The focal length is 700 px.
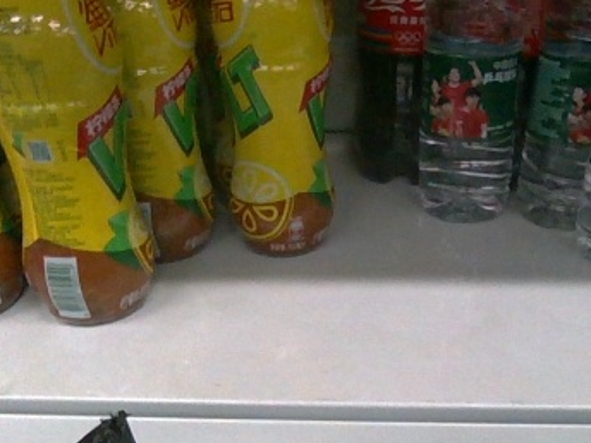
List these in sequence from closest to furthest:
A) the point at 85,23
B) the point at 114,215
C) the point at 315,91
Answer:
the point at 85,23 < the point at 114,215 < the point at 315,91

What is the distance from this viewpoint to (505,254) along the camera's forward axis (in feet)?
1.45

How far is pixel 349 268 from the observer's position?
0.43 meters

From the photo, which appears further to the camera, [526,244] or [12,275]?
[526,244]

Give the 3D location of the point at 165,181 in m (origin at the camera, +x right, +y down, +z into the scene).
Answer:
(-0.076, -0.023, 0.422)

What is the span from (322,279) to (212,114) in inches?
4.84

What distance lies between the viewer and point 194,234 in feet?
1.46

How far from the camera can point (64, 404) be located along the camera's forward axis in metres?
0.33

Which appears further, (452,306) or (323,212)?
(323,212)

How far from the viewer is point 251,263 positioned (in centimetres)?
44.5

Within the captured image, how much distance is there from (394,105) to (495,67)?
0.10 m

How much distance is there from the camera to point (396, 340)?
36.1 cm

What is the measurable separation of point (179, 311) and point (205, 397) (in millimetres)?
79

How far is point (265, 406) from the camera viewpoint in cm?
32.1

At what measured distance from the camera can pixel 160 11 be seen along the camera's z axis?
1.267ft

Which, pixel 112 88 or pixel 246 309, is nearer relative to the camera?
pixel 112 88

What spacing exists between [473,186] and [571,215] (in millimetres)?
69

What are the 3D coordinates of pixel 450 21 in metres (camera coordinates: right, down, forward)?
(0.097, -0.124, 0.438)

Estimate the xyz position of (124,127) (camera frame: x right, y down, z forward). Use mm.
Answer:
(-87, -47, 369)

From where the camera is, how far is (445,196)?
0.48m

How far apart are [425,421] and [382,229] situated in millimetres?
193

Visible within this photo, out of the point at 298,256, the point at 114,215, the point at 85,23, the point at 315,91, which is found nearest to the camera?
the point at 85,23

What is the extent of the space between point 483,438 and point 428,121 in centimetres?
23.6
